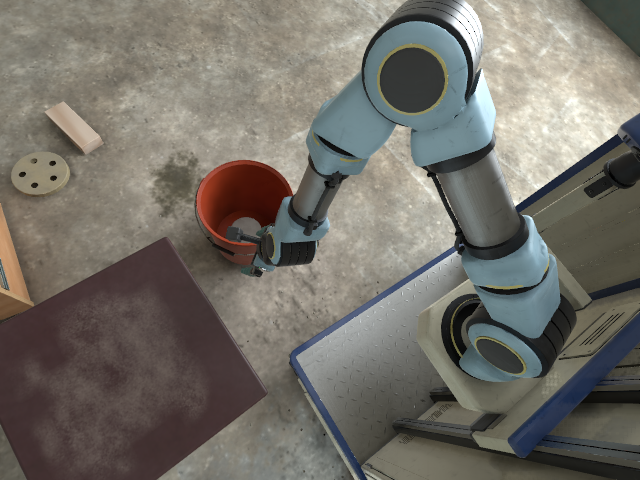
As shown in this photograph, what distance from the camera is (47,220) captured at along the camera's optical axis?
1.268 meters

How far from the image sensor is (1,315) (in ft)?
3.643

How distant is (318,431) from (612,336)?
83.8cm

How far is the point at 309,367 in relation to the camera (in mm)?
1087

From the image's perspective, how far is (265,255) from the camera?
2.221 ft

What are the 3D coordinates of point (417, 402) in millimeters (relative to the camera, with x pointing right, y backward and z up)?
(278, -1103, -463)

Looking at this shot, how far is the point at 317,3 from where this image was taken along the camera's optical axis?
1.886 meters

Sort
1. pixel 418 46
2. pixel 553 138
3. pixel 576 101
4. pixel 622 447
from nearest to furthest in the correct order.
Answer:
pixel 418 46, pixel 622 447, pixel 553 138, pixel 576 101

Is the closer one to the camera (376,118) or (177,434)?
(376,118)

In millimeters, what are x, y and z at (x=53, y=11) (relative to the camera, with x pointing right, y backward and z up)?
(-1092, -1587, 936)

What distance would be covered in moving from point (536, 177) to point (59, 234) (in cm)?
188.0

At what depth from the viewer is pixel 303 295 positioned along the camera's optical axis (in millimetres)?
1326

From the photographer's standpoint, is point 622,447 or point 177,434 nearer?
point 622,447

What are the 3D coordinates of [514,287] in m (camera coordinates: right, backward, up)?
(0.233, -0.463, -0.057)

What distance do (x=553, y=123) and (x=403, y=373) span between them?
1491 mm

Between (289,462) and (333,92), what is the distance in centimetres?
141.8

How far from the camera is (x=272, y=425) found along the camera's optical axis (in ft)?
3.804

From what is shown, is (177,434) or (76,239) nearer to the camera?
(177,434)

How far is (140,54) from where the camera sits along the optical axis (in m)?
1.584

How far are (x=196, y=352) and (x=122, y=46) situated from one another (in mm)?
1445

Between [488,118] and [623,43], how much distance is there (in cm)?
262.2

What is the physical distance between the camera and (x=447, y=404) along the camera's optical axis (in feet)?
3.280

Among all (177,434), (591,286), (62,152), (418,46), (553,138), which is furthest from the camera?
(553,138)
